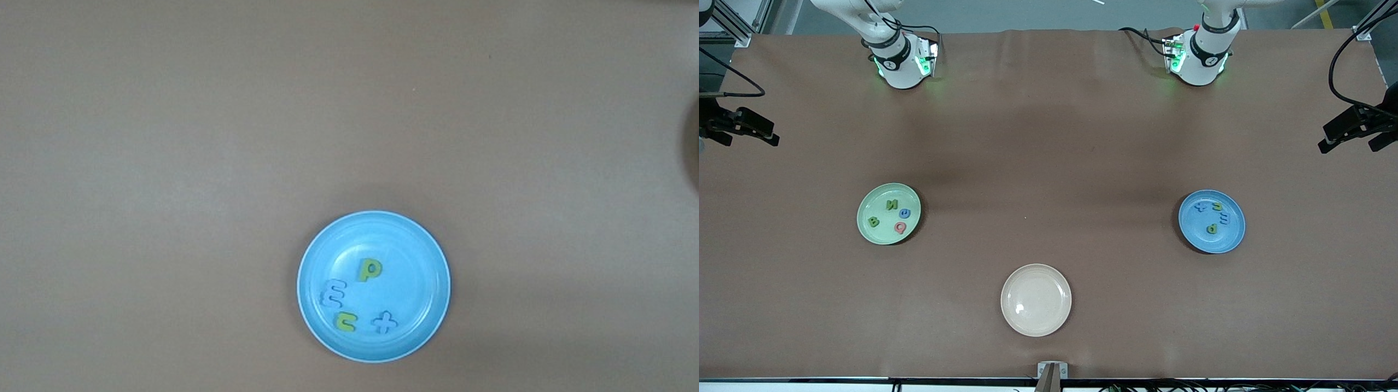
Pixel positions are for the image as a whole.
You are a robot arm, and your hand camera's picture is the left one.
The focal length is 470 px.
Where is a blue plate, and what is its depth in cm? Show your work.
Pixel: (414, 271)
Opposite edges: (296, 287), (451, 287)
Apparent size = 451 − 296 = 155 px
Real size ≈ 20.2 cm
Distance from the camera = focal length × real size ÷ apparent size = 470 × 20.2 ÷ 155 = 61.3 cm
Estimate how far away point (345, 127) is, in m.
0.620
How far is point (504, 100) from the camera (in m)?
0.626
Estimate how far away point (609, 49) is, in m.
0.627
